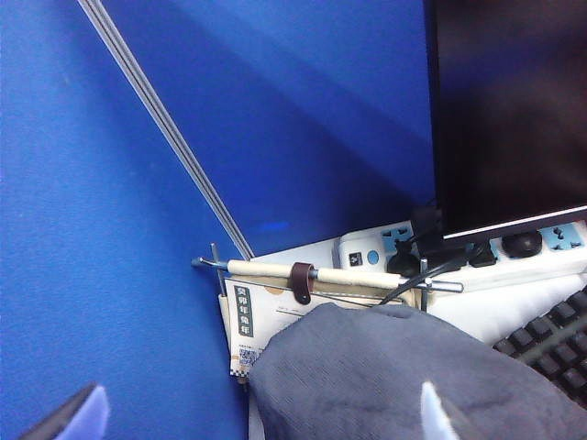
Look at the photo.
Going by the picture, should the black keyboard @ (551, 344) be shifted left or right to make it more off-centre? Right.
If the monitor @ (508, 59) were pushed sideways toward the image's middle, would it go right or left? Left.
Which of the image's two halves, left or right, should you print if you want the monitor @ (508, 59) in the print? Right.
